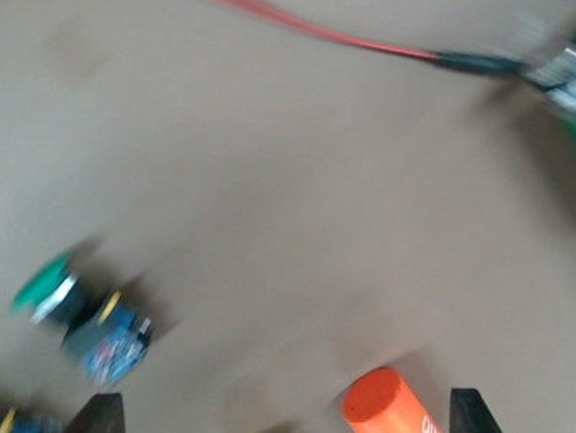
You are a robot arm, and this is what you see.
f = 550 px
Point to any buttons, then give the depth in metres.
(83, 324), 0.323 metres
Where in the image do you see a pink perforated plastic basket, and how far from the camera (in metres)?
no pink perforated plastic basket in view
